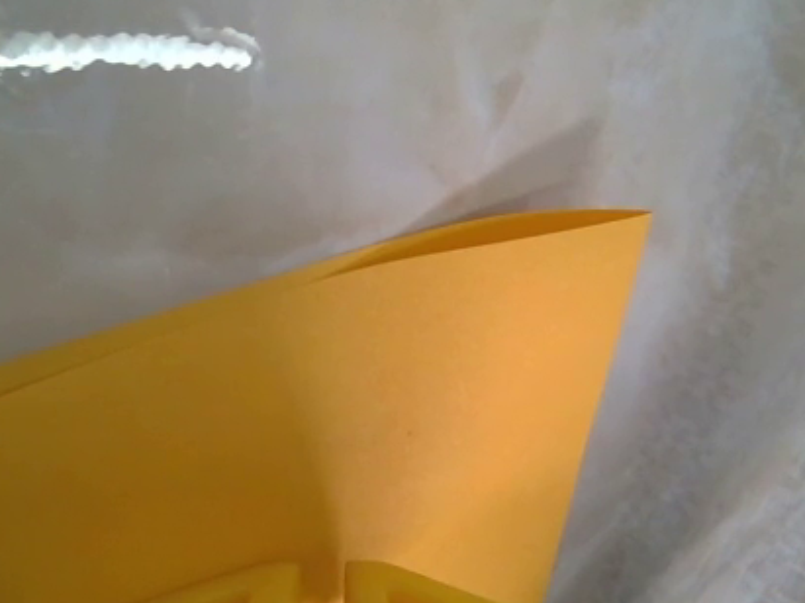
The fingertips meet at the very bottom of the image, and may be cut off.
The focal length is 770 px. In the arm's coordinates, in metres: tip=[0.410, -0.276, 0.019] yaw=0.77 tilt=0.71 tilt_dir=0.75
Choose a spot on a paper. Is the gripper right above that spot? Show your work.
Paper: pixel (284, 425)
Spot straight below the gripper: (311, 590)
Gap right in the image ≈ -0.004 m
Gap up in the image ≈ 0.026 m
Image right, in the arm's axes = (cos(yaw), sin(yaw)) = (cos(0.77), sin(0.77)) = (0.718, 0.696)
Image up, in the arm's axes = (-sin(yaw), cos(yaw)) = (-0.696, 0.718)
Move = gap right * image right + gap up * image up = -0.004 * (0.718, 0.696) + 0.026 * (-0.696, 0.718) = (-0.021, 0.016) m
Goal = tip + move = (0.410, -0.276) + (-0.021, 0.016) = (0.389, -0.260) m
Distance to move = sqrt((-0.021)^2 + 0.016^2) = 0.026 m
Lined up (within 0.02 m)? 0.026 >= 0.02, so no
